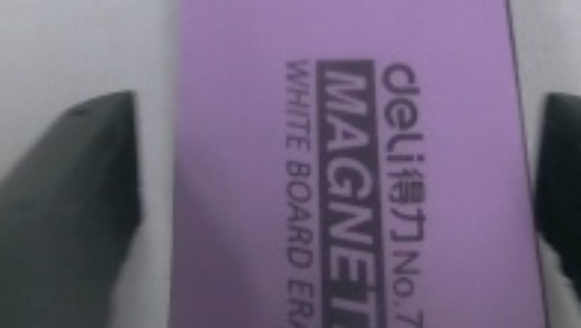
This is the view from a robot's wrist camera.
<question>More than 6 centimetres between the camera and the point at (162, 320)? Return a boolean.</question>
<answer>True</answer>
<question>Give me the depth of the point at (415, 281). Round it. Don't use digits.</question>
<answer>Nine centimetres</answer>
<question>Compare the point at (43, 234) with the point at (454, 49): which one is closer to the camera?</question>
<answer>The point at (43, 234)</answer>
<question>Is the point at (439, 16) at less than 22 centimetres from the camera? Return a boolean.</question>
<answer>True</answer>
<question>i need the depth for the point at (475, 323)
Round it. Don't use digits.</question>
<answer>Nine centimetres</answer>
<question>how far away is the point at (463, 266) from the camera in this shot
Round it. Don't use digits.</question>
<answer>Nine centimetres</answer>
